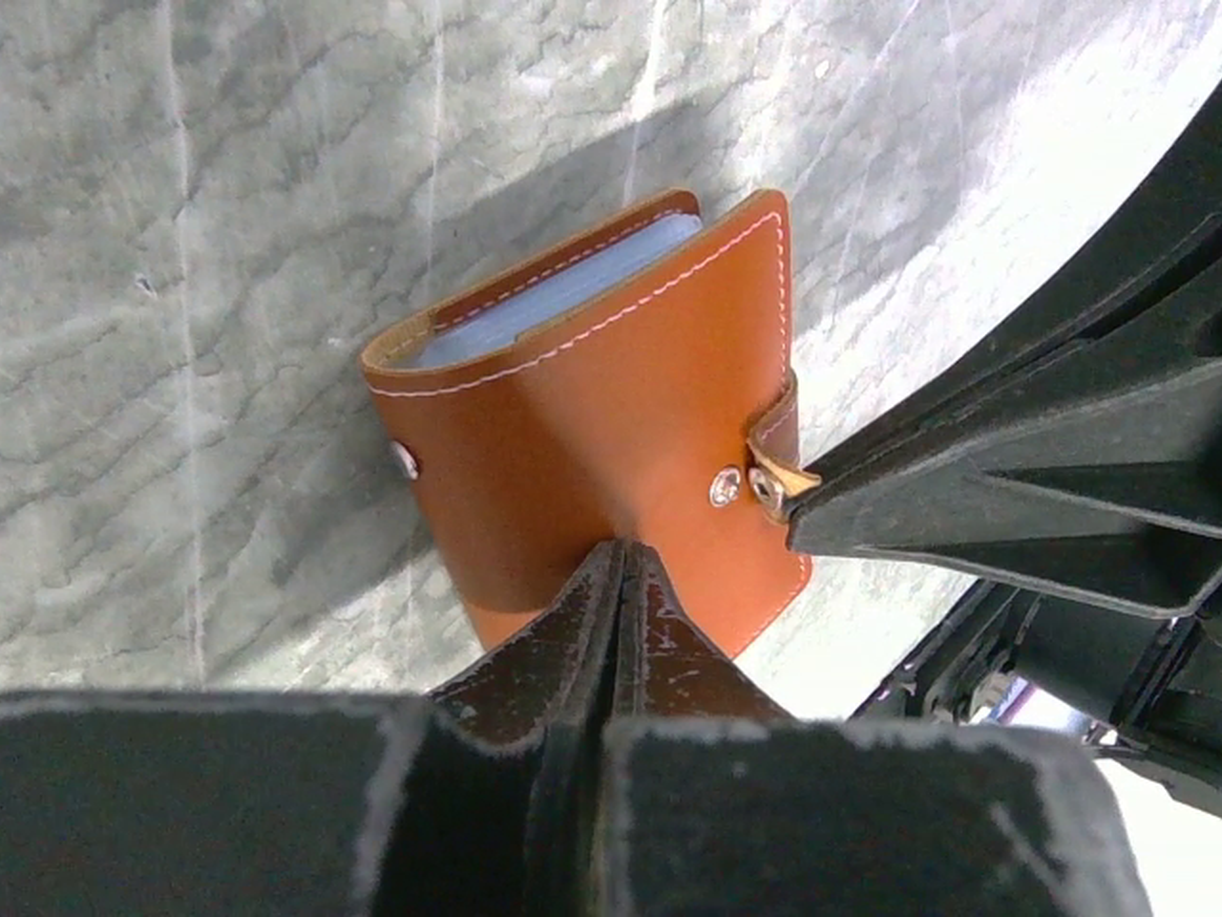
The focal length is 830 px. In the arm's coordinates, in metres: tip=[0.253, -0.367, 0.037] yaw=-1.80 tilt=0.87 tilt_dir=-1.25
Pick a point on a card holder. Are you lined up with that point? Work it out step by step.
Card holder: pixel (581, 434)
Spot straight below the gripper: (540, 509)
Offset right in the image: about -0.010 m (as if seen from straight overhead; perspective puts the point's pixel right of the landing spot)
Offset up in the image: about 0.028 m
Image right, in the arm's axes = (cos(yaw), sin(yaw)) = (cos(-1.80), sin(-1.80)) = (-0.227, -0.974)
Image up, in the arm's axes = (-sin(yaw), cos(yaw)) = (0.974, -0.227)
Move = offset right * image right + offset up * image up = -0.010 * (-0.227, -0.974) + 0.028 * (0.974, -0.227) = (0.030, 0.003) m
New position = tip + move = (0.253, -0.367) + (0.030, 0.003) = (0.283, -0.364) m
Length of the move = sqrt(0.030^2 + 0.003^2) = 0.030 m
Lined up (within 0.02 m)? 0.030 >= 0.02, so no
